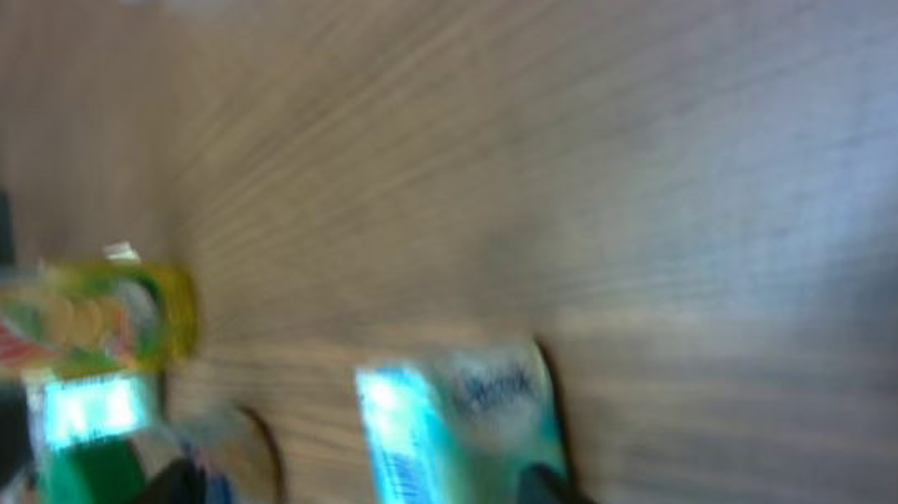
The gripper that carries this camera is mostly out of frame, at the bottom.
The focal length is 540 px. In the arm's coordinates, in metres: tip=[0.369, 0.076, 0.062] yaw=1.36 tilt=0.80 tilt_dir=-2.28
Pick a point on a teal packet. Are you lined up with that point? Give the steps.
Teal packet: pixel (457, 407)
Where the gripper would land, going straight down: (465, 446)
Offset right in the image ≈ -0.003 m
Offset up in the image ≈ 0.008 m
Image right, in the arm's axes = (cos(yaw), sin(yaw)) = (cos(1.36), sin(1.36)) = (0.209, 0.978)
Image up, in the arm's axes = (-sin(yaw), cos(yaw)) = (-0.978, 0.209)
Move = offset right × image right + offset up × image up = -0.003 × (0.209, 0.978) + 0.008 × (-0.978, 0.209) = (-0.008, -0.001) m
Target = tip + move = (0.369, 0.076) + (-0.008, -0.001) = (0.361, 0.075) m
Length of the move = √((-0.008)² + (-0.001)²) = 0.008 m
Lined up (within 0.02 m)? 0.008 < 0.02, so yes
